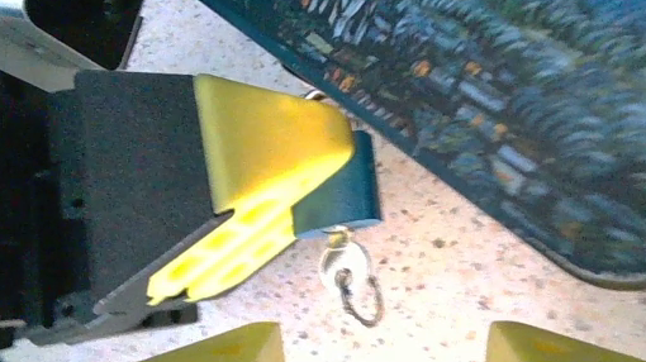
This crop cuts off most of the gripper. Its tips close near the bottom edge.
Q: Fingertip proximity: the padlock near (x=347, y=186) or the key near (x=356, y=284)?
A: The padlock.
